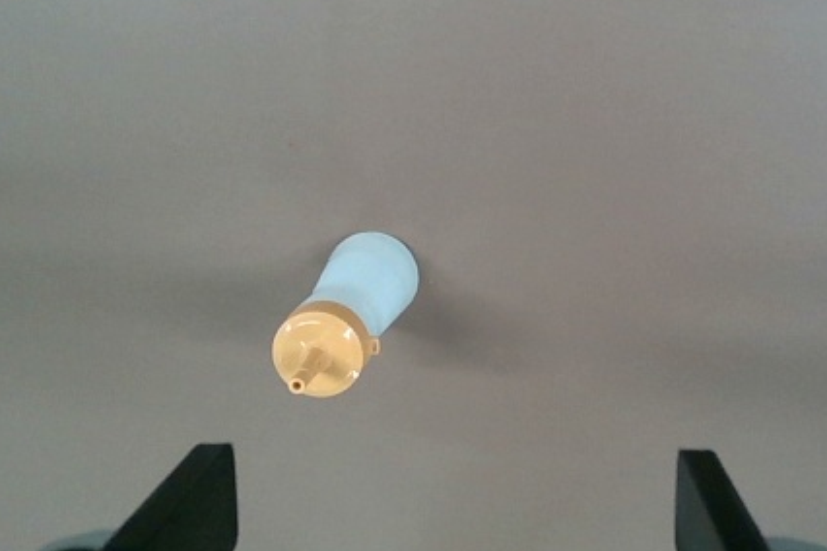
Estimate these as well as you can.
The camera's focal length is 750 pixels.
How far must the arm move sideways so the gripper is aligned with the sauce at (346,315)? Answer in centimetres.
About 8.2 cm left.
From this vantage point, how far off is the sauce at (346,315)? Answer in centimetres.
About 43.6 cm.
